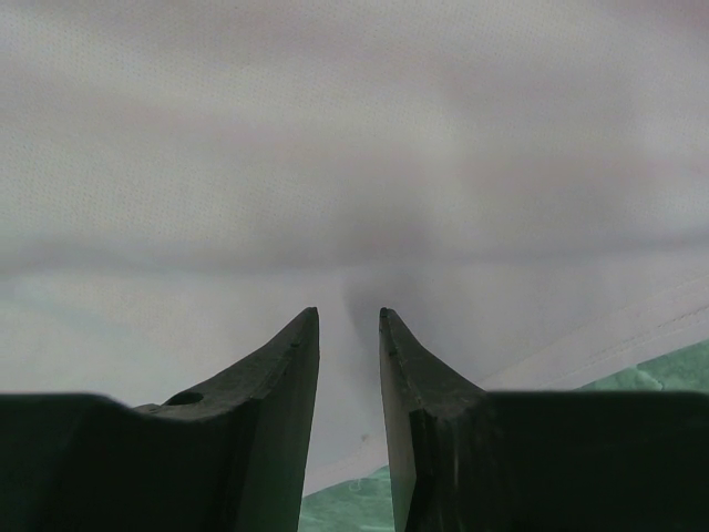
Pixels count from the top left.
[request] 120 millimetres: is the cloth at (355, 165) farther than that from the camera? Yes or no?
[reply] yes
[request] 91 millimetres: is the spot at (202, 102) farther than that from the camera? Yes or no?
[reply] yes
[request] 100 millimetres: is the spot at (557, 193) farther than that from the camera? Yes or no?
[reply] yes
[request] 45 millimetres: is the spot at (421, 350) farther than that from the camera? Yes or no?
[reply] yes
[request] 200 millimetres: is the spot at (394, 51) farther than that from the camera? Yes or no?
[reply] no
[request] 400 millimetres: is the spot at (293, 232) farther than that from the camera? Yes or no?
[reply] no
